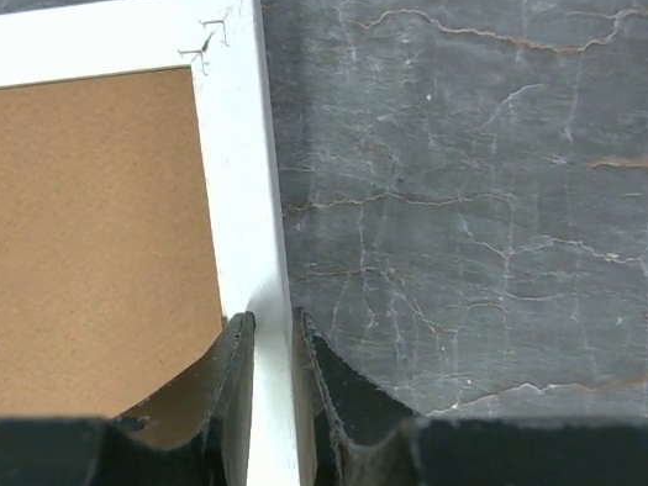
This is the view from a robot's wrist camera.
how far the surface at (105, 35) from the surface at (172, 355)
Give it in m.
0.094 m.

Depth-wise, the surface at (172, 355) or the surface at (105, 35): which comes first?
The surface at (105, 35).

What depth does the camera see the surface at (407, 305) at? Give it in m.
0.178 m.

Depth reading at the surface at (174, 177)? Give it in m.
0.151 m.

